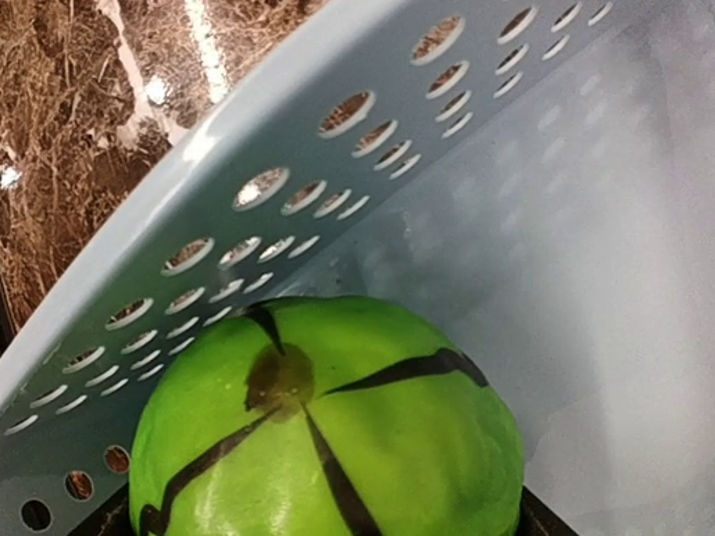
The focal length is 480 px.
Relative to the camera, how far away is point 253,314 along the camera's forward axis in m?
0.079

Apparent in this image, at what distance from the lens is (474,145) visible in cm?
11.9

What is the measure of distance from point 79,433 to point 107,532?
44 millimetres

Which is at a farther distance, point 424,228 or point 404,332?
point 424,228

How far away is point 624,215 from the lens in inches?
4.43

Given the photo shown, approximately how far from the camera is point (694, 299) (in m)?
0.110

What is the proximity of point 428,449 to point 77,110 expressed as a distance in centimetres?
16.3

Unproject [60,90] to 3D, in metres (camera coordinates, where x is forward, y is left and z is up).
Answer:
(0.148, 0.112, 0.068)

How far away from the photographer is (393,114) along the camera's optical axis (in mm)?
68

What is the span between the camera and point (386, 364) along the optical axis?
69 mm

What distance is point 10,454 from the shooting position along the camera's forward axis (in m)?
0.079

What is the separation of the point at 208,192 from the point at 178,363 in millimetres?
38

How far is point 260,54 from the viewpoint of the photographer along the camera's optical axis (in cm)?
13.0

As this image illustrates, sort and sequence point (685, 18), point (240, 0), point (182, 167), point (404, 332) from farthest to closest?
point (240, 0)
point (685, 18)
point (404, 332)
point (182, 167)

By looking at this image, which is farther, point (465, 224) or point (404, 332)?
point (465, 224)

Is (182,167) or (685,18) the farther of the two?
(685,18)

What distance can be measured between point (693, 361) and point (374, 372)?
105 millimetres

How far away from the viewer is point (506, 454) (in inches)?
2.93

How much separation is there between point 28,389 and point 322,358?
4.9 centimetres

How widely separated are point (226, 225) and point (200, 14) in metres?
0.108

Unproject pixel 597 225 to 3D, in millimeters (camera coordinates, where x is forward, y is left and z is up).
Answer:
(114, -63, 11)

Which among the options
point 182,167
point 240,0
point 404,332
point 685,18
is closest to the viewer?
point 182,167

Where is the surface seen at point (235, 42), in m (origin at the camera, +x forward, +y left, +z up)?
(0.131, 0.036, 0.069)
